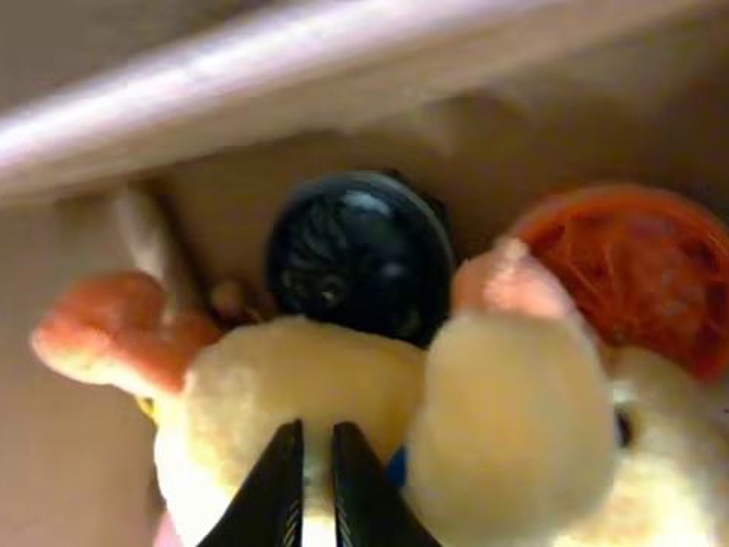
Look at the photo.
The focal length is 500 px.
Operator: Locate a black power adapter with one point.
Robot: Not in the image
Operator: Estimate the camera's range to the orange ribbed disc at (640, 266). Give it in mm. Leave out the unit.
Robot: 111
